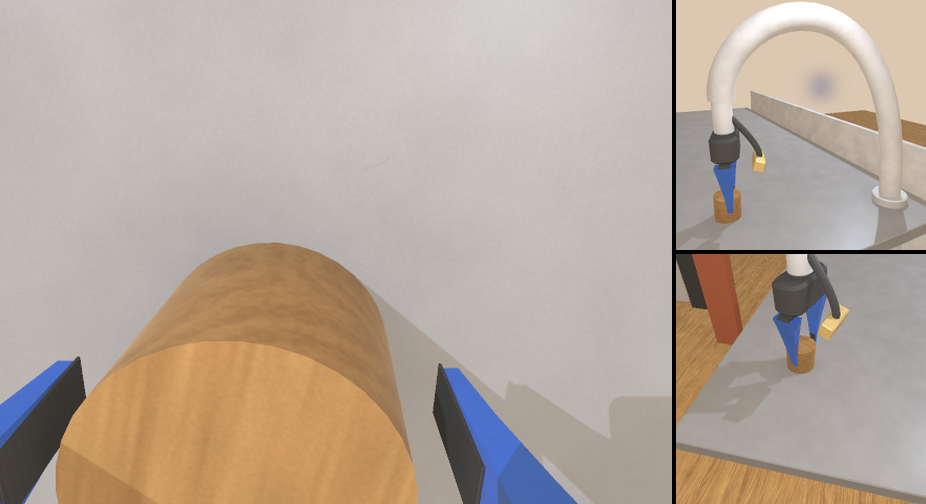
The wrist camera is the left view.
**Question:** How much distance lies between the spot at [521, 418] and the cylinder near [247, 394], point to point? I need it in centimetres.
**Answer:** 9.4 cm

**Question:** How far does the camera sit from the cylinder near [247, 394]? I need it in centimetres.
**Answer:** I'd estimate 8.0 cm.

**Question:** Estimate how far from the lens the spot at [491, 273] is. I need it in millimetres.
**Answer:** Its depth is about 132 mm.

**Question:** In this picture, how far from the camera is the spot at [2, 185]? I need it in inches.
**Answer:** Looks like 4.9 in.

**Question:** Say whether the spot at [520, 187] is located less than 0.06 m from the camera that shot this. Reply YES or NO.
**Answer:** NO.

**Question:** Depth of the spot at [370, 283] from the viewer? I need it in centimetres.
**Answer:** About 13.2 cm.

